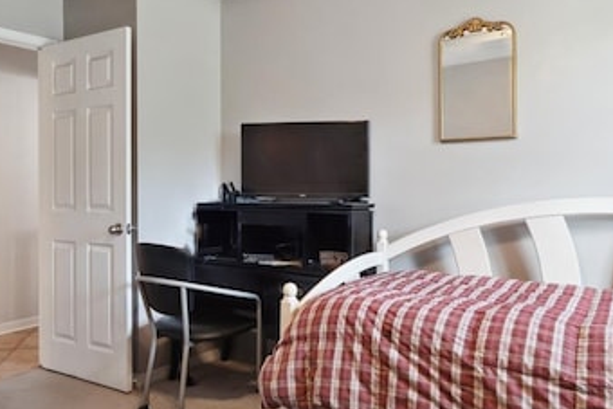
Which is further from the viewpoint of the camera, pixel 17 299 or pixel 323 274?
pixel 17 299

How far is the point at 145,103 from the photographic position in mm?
3038

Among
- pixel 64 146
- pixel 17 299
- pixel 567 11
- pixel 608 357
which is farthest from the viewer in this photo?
pixel 17 299

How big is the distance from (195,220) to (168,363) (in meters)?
0.89

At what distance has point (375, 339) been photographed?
1.76 metres

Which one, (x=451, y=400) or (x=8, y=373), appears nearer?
(x=451, y=400)

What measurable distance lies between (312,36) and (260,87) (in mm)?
477

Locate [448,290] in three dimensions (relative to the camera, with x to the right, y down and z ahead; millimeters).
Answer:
(535, 328, 2128)

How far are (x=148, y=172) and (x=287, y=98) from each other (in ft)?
3.21

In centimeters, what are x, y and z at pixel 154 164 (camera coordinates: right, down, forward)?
(-92, -24, 311)

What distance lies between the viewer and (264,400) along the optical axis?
1.90m

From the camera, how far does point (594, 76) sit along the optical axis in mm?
2480

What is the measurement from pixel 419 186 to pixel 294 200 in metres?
0.72

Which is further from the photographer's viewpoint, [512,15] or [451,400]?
[512,15]

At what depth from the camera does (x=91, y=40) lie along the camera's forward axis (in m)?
2.94

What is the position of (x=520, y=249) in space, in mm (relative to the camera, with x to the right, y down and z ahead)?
(997, 206, 2631)

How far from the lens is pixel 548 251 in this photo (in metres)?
2.52

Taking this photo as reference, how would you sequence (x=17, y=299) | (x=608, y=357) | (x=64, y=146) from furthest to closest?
1. (x=17, y=299)
2. (x=64, y=146)
3. (x=608, y=357)

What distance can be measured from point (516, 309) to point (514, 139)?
1110mm

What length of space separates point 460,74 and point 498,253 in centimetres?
91

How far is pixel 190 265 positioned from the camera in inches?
101

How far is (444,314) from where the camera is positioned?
175cm

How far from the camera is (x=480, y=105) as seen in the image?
8.96ft
